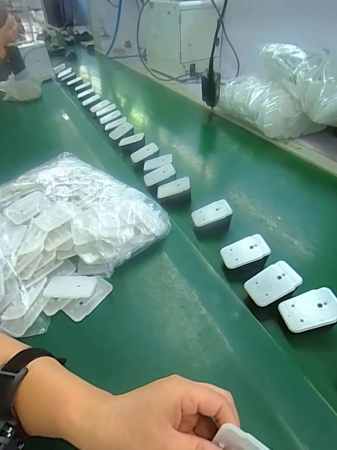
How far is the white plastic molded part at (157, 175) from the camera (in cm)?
56.7
